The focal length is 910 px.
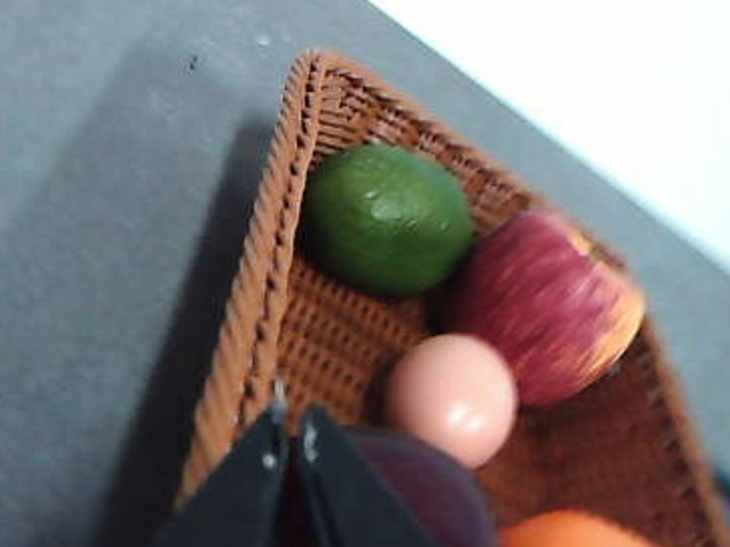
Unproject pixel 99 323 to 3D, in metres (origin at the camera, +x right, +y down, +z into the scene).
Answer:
(-0.085, 0.016, 0.287)

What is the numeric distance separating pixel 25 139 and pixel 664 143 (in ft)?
1.974

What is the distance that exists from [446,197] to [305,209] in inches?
2.25

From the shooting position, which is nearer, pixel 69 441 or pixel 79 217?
pixel 69 441

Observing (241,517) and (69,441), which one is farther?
(69,441)

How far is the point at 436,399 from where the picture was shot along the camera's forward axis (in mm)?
306

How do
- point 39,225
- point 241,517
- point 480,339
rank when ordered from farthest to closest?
point 480,339, point 39,225, point 241,517

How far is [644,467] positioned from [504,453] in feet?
0.169

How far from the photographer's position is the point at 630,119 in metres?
0.777

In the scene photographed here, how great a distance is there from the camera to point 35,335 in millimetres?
267

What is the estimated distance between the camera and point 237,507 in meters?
0.098

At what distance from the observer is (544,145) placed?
76.0 cm

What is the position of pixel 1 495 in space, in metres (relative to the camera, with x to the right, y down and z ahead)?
(-0.090, 0.055, 0.225)

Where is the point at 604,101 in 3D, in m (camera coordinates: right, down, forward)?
(0.199, -0.144, 0.770)

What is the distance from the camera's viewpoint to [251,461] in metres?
0.109

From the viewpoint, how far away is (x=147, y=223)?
13.27 inches

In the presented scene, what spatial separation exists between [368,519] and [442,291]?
0.327 metres

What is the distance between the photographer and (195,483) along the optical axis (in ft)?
0.613

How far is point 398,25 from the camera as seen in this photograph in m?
0.738

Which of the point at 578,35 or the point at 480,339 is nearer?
the point at 480,339

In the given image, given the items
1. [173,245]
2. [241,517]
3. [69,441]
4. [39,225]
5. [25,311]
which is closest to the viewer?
[241,517]

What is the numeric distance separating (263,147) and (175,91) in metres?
0.050

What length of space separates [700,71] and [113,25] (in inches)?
20.02
